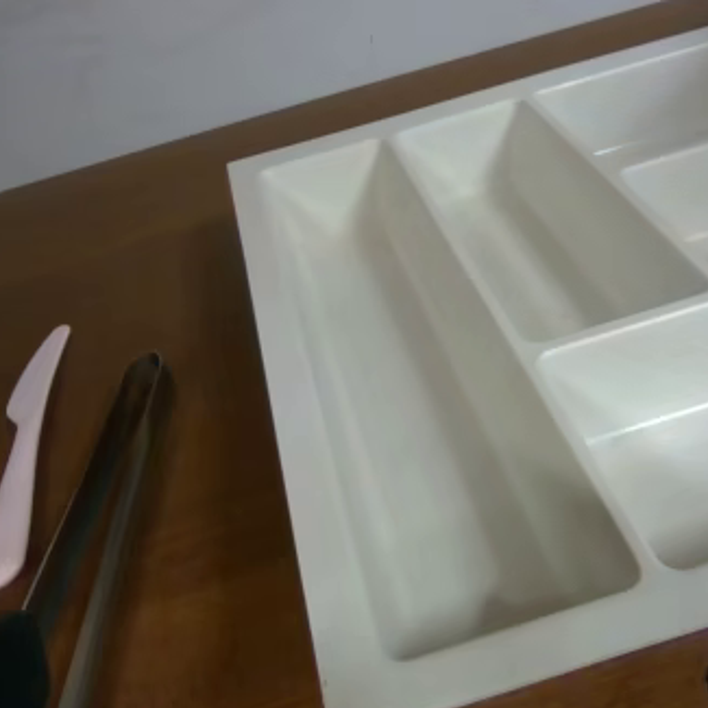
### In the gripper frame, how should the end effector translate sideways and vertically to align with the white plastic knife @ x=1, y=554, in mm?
159 millimetres left, then 116 millimetres down

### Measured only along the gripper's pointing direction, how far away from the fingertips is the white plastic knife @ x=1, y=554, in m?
Approx. 0.162 metres

